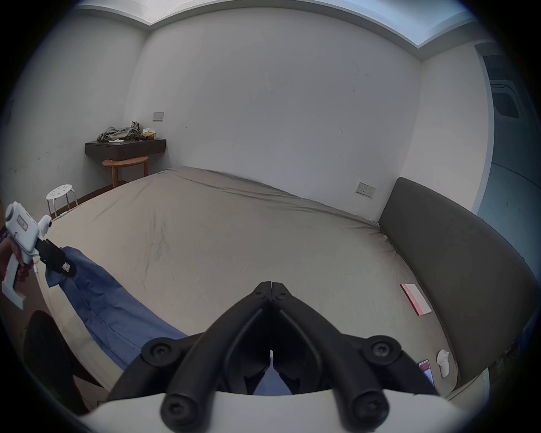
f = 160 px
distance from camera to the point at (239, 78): 101.6 centimetres
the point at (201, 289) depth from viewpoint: 39.8 centimetres
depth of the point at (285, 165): 129.1 centimetres
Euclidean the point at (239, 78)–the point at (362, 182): 139.5 centimetres
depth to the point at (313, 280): 54.1 centimetres
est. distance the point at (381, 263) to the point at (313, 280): 50.9 centimetres
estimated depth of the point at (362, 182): 123.0 centimetres
